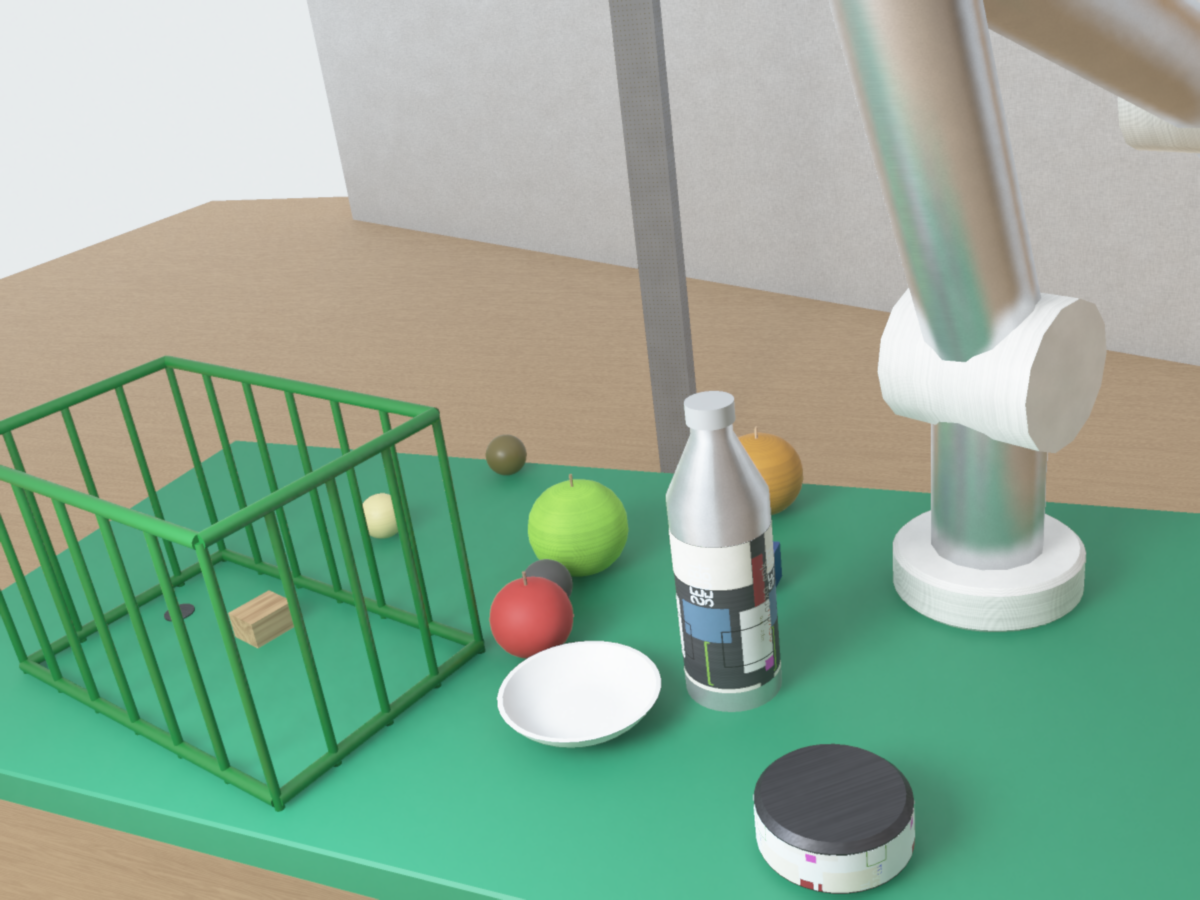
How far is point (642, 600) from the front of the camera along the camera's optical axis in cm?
88.1

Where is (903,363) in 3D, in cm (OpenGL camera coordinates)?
(20.2, 5.8, -76.7)

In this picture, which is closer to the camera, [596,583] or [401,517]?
[401,517]

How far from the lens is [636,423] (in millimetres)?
2976

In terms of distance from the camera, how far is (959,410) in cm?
74.9

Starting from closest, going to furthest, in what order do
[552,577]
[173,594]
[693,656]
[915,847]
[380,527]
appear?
[915,847]
[173,594]
[693,656]
[552,577]
[380,527]

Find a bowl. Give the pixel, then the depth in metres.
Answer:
[579,693], 0.777 metres

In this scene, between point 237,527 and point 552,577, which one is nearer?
point 237,527

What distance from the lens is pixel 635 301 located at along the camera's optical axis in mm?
3934

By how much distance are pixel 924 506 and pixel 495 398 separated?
2.38 m

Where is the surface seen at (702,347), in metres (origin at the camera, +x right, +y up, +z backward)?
(0.306, 0.306, -3.436)

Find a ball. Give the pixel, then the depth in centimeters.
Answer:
(380, 516), 100.4 centimeters

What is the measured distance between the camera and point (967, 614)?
0.79 m

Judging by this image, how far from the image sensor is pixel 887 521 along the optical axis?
94.6cm

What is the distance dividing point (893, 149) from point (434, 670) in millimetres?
456

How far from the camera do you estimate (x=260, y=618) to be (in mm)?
883

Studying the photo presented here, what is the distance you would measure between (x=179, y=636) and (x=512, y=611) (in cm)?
22.0

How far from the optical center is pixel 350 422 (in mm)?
3229

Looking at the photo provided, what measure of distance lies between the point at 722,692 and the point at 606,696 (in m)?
0.08
